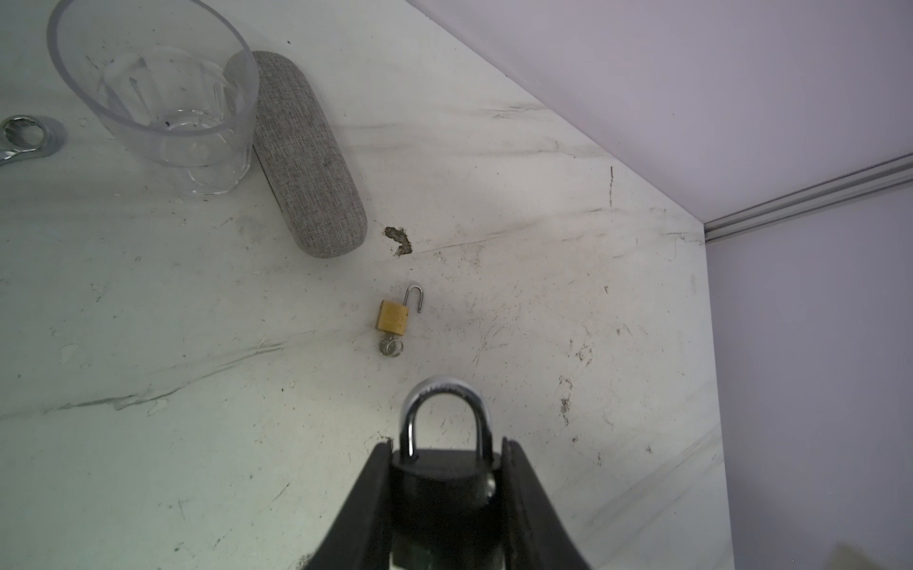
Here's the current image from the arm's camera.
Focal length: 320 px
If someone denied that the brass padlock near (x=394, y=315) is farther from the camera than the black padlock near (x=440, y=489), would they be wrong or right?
wrong

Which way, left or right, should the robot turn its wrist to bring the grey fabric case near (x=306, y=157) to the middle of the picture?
left

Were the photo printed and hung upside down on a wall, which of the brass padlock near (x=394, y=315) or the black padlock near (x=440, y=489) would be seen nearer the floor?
the brass padlock

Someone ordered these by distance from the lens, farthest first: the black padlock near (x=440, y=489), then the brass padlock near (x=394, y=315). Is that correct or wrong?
wrong

